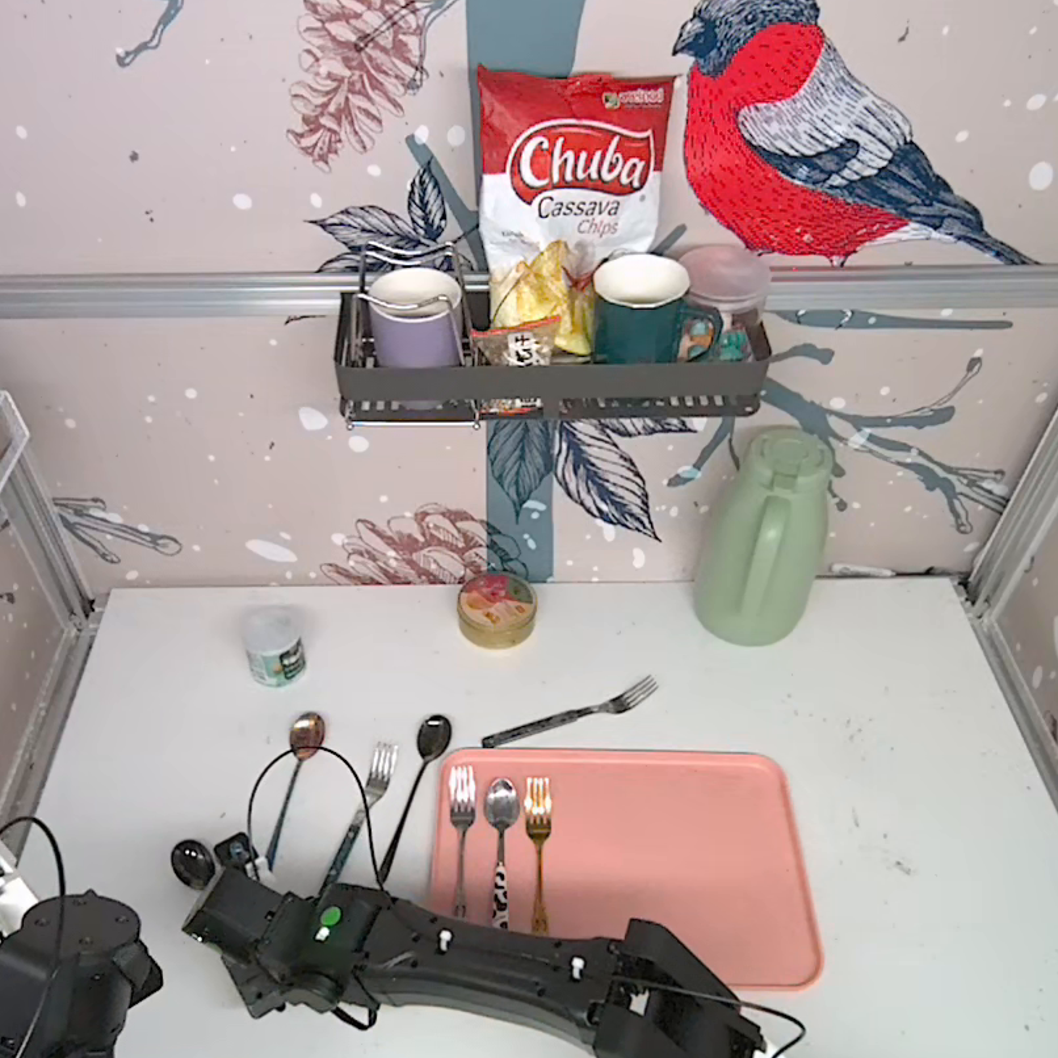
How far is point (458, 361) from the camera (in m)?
0.849
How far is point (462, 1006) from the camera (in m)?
0.644
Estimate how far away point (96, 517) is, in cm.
118.7
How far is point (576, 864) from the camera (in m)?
0.981
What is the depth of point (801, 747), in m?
1.085
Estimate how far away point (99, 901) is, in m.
0.505
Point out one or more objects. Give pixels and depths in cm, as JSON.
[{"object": "dark grey fork", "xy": [629, 698], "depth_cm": 112.3}, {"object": "small white jar", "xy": [273, 637], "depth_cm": 111.1}, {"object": "copper spoon blue handle", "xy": [306, 734], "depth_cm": 108.2}, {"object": "green plastic jug", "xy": [756, 567], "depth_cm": 102.8}]
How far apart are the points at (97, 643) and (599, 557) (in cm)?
65.2
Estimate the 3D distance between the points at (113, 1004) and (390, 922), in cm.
22.9
